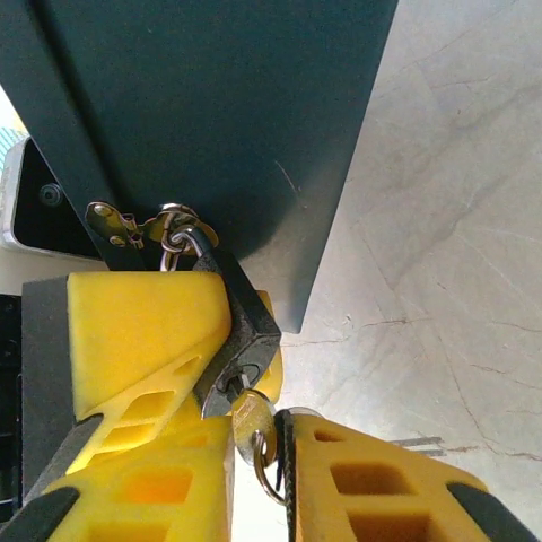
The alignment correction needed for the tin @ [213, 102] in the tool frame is 10 mm to the left and 63 mm up.
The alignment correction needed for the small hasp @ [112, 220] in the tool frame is 42 mm to the left and 30 mm up.
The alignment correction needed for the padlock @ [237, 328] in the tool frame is 5 mm to the left and 17 mm up.
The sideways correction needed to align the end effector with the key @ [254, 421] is 1 mm to the left.
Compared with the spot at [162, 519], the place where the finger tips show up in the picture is higher.
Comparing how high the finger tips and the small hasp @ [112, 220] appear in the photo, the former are lower.
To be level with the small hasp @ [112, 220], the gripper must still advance 52 mm.
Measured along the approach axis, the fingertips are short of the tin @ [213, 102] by 34 mm.
